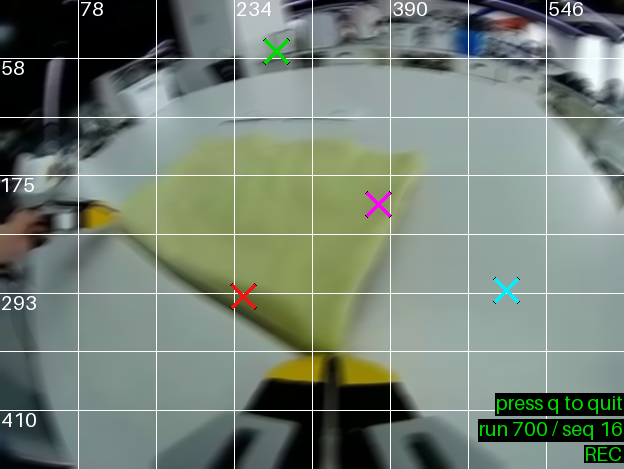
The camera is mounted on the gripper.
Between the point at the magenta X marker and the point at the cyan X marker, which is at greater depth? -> The point at the magenta X marker
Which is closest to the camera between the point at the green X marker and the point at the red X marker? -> The point at the red X marker
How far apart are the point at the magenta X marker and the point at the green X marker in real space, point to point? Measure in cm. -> About 270.9 cm
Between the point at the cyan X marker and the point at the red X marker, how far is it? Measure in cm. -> About 17.5 cm
